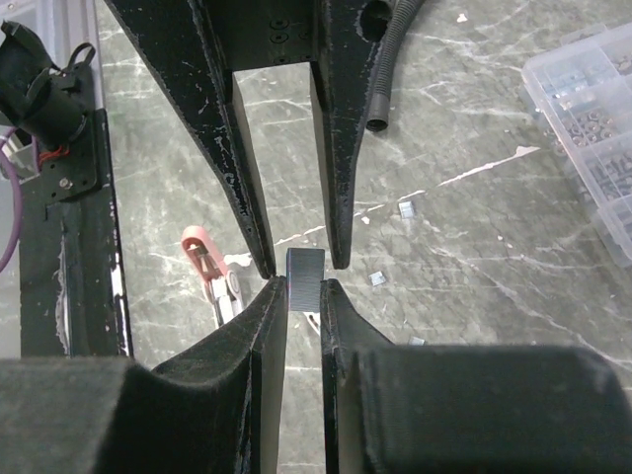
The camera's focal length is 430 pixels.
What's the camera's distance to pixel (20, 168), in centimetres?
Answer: 53.7 centimetres
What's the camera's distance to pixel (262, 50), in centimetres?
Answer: 14.1 centimetres
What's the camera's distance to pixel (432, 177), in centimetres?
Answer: 41.3 centimetres
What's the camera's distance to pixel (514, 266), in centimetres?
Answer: 36.8 centimetres
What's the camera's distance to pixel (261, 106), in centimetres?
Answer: 48.8 centimetres
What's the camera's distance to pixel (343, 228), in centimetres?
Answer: 13.6 centimetres
